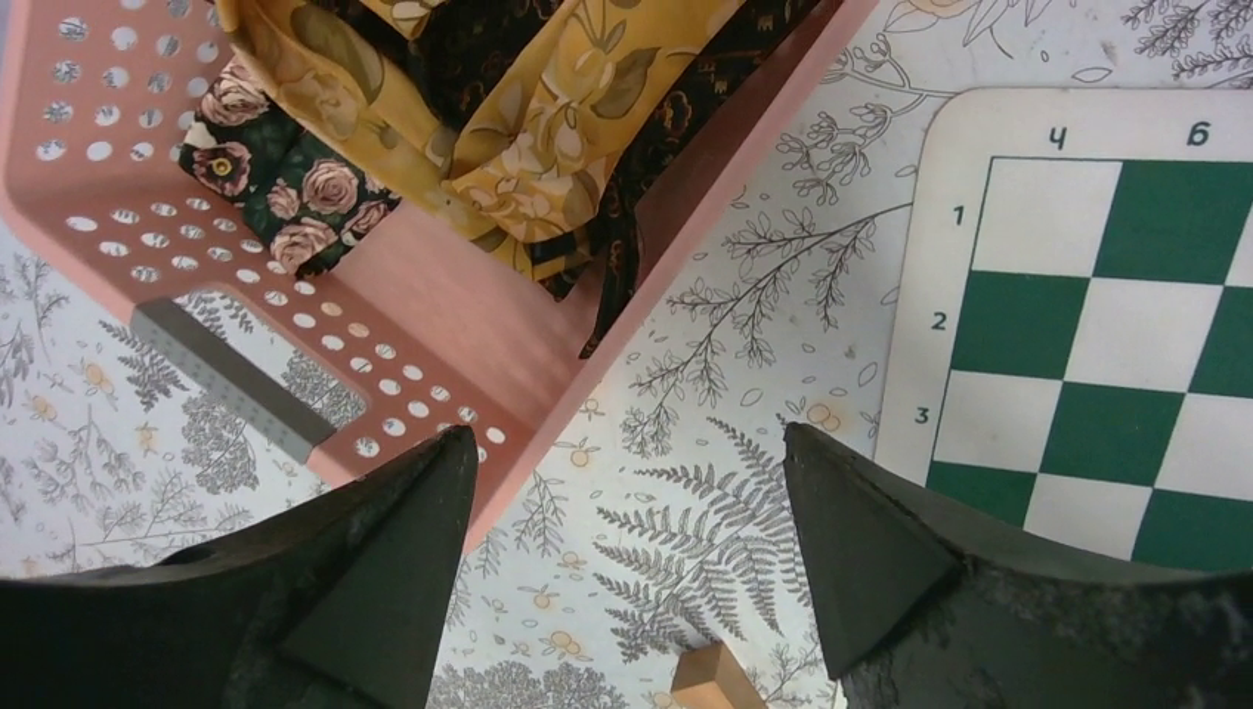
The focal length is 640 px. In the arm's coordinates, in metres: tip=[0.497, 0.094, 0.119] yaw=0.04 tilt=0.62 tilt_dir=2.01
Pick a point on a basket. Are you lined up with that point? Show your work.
Basket: pixel (445, 316)
Spot straight below the gripper: (710, 323)
Error right in the picture: about -0.115 m
Error up in the picture: about -0.002 m
Picture right, in the arm's axes = (cos(yaw), sin(yaw)) = (cos(0.04), sin(0.04)) = (0.999, 0.040)
Picture up, in the arm's axes = (-sin(yaw), cos(yaw)) = (-0.040, 0.999)
Move = error right * picture right + error up * picture up = -0.115 * (0.999, 0.040) + (-0.002) * (-0.040, 0.999) = (-0.115, -0.007) m
Target = tip + move = (0.497, 0.094) + (-0.115, -0.007) = (0.382, 0.087) m
Distance to move = sqrt((-0.115)^2 + (-0.007)^2) = 0.115 m
Lined up (within 0.02 m)? 0.115 >= 0.02, so no
